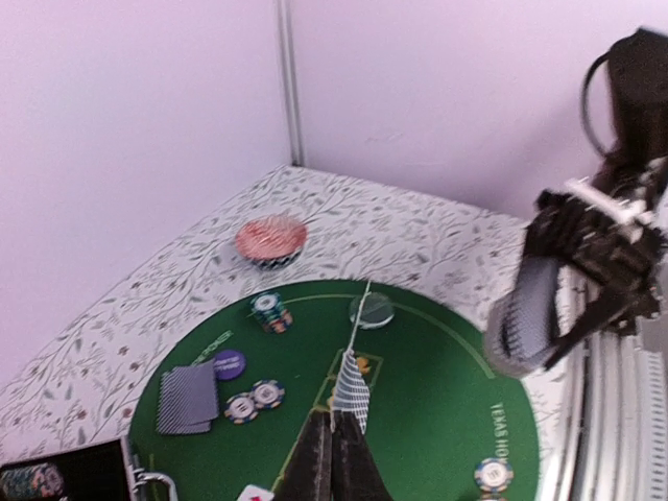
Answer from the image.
Is the spot at pixel <374, 213> farther from the camera than the spot at pixel <65, 245>? (yes/no) -> Yes.
Work out how far the spot at pixel <294, 334> is from the camera's viewpoint. -> Somewhere near 466 mm.
Between the spot at pixel <390, 479> and the spot at pixel <117, 118>, how far is it? -> It comes to 626 mm.
Please report the distance between the lens and the spot at pixel <358, 79>. -> Estimated at 740 mm.
How far is the spot at pixel <117, 118> from me, looking through this camera? -> Close to 480 mm.
